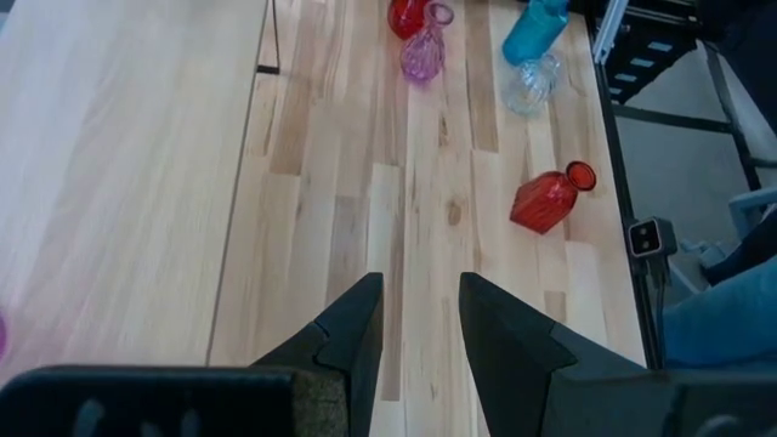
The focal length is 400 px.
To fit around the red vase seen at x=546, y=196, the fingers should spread six centimetres.
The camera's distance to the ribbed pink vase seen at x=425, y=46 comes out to fifty-one centimetres.
